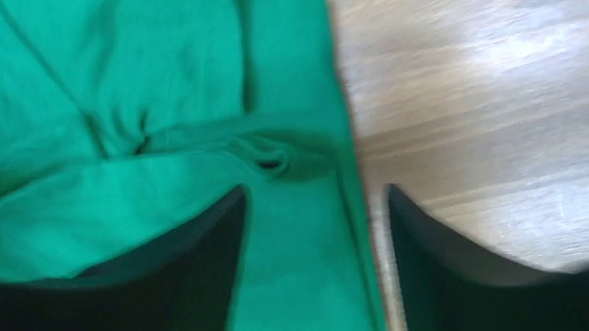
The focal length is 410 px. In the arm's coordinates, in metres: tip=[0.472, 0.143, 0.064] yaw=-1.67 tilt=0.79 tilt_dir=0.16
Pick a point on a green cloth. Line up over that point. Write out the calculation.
Green cloth: pixel (165, 74)
Going straight down, the gripper lands at: (342, 170)
Error right in the picture ≈ -0.091 m
Error up in the picture ≈ 0.046 m
Picture right, in the arm's axes = (cos(yaw), sin(yaw)) = (cos(-1.67), sin(-1.67)) = (-0.099, -0.995)
Picture up, in the arm's axes = (-sin(yaw), cos(yaw)) = (0.995, -0.099)
Move = error right × picture right + error up × picture up = -0.091 × (-0.099, -0.995) + 0.046 × (0.995, -0.099) = (0.055, 0.086) m
Goal = tip + move = (0.472, 0.143) + (0.055, 0.086) = (0.527, 0.229) m
Length of the move = √(0.055² + 0.086²) = 0.102 m
Lined up already (within 0.02 m)? 0.102 ≥ 0.02, so no
